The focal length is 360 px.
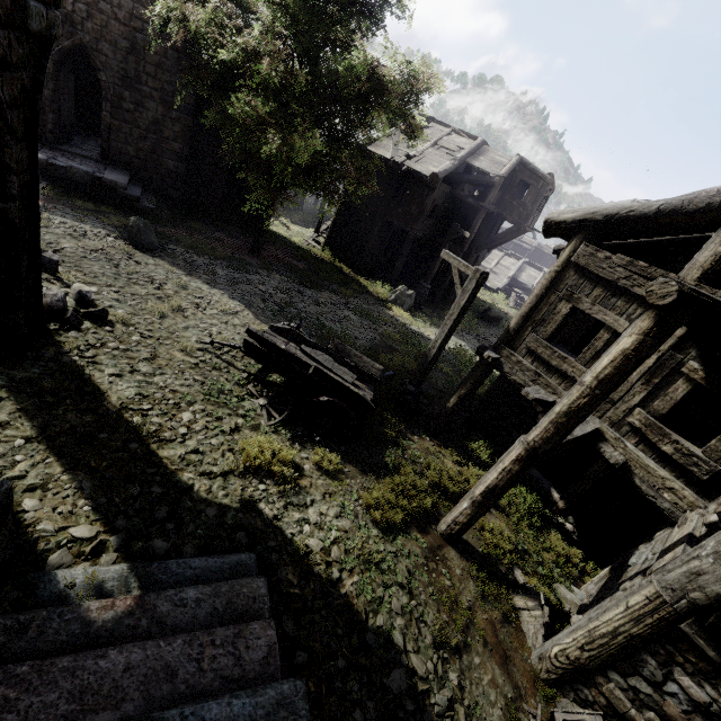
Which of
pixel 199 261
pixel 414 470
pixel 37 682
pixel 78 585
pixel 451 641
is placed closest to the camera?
pixel 37 682

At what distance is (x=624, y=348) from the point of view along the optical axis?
4.64 m

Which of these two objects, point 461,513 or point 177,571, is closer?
point 177,571

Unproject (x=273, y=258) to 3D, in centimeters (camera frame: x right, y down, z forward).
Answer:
(-437, -511, 1806)

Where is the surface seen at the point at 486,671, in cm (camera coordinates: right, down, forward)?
(172, 426, 493)

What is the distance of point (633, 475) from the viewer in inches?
259

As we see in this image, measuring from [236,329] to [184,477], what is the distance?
5471mm

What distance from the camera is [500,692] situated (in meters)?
4.79

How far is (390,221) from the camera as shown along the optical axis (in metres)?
21.9

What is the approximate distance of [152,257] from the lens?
472 inches

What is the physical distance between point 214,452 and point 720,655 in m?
6.84

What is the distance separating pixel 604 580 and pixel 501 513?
2.15 meters

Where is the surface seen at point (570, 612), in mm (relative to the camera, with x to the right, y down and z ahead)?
(3613, 4330, 6199)

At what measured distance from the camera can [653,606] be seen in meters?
4.27

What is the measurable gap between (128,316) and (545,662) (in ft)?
32.8

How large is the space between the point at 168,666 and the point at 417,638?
10.7 feet

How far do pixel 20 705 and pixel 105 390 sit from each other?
4509 millimetres

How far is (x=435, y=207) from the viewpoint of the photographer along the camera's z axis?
70.4 ft

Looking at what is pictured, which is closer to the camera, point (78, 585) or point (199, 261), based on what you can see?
point (78, 585)

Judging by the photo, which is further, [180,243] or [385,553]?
[180,243]

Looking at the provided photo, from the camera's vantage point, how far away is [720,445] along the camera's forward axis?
5762 mm

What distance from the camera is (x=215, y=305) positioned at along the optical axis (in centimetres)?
1062

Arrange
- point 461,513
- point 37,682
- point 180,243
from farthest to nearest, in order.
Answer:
point 180,243, point 461,513, point 37,682
